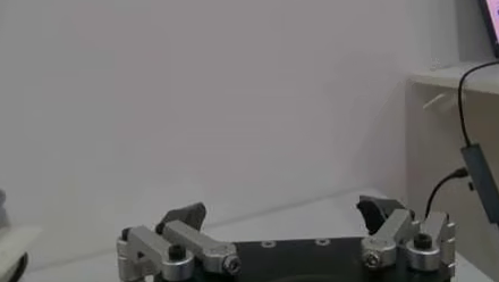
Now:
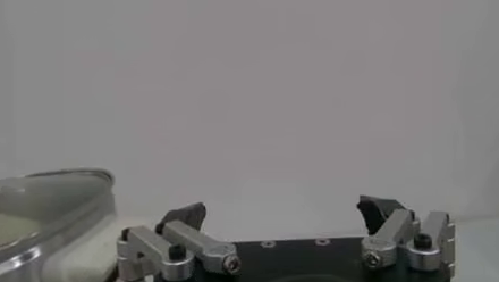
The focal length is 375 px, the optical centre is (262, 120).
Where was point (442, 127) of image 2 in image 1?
[312, 120]
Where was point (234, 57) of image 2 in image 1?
[121, 69]
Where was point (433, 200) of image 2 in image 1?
[310, 182]
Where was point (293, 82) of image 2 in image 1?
[180, 89]
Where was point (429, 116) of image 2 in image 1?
[300, 112]
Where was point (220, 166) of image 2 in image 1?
[117, 172]
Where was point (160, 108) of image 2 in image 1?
[50, 122]
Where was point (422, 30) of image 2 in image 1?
[289, 39]
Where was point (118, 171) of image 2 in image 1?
[9, 187]
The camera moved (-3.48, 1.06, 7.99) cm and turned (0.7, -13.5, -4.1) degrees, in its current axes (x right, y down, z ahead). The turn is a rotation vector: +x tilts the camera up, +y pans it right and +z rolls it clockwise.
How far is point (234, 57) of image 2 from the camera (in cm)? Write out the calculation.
Match in image 1: (121, 69)
Lens distortion: small
Without the rotation = (121, 69) rotated by (-0.7, 13.5, 4.1) degrees = (219, 70)
Shift in x = 219 - 234 = -15 px
Pixels from centre = 219 - 262 = -43 px
Depth = (focal length * move right - pixels from centre * move ahead) / shift = (375 * (-3.48) - (-43) * 7.99) / (-15) = (-1305 - (-343.57)) / (-15) = -961.43 / (-15) = 64.1 cm
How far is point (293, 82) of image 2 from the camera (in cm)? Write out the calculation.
Match in image 1: (180, 89)
Lens distortion: small
Without the rotation = (180, 89) rotated by (-0.7, 13.5, 4.1) degrees = (272, 92)
Shift in x = 272 - 293 = -21 px
Pixels from centre = 272 - 262 = 10 px
Depth = (focal length * move right - pixels from centre * move ahead) / shift = (375 * (-3.48) - 10 * 7.99) / (-21) = (-1305 - 79.9) / (-21) = -1384.9 / (-21) = 65.9 cm
